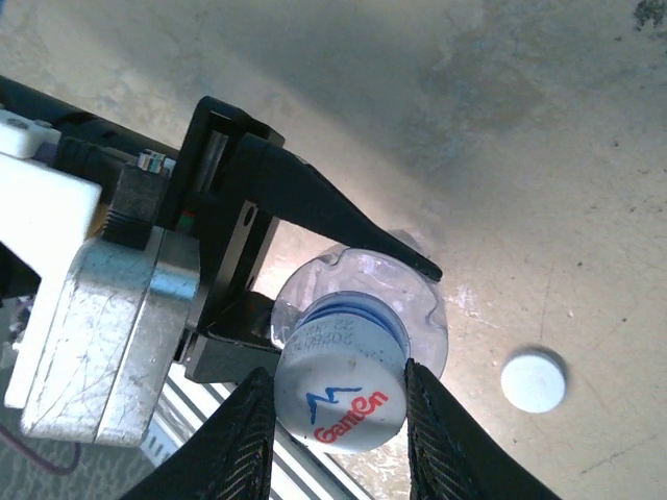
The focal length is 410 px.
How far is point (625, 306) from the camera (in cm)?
25.6
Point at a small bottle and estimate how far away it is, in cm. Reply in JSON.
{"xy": [355, 313], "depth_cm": 10.8}
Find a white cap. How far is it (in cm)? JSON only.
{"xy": [341, 403], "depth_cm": 9.4}
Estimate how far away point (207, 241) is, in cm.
13.6
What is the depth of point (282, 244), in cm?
34.6
